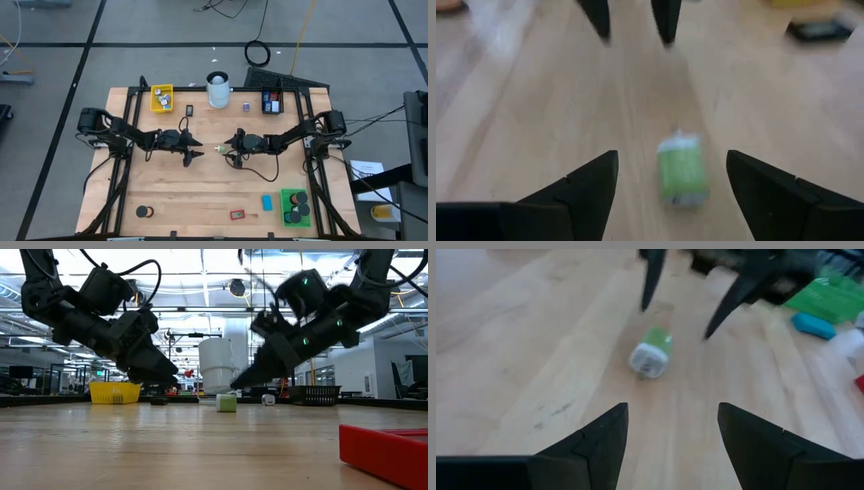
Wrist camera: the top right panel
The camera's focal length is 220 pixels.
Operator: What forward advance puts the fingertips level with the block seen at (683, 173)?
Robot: That'd be 1.5 cm.
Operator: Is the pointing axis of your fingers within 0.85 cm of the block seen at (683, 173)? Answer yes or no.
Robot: No.
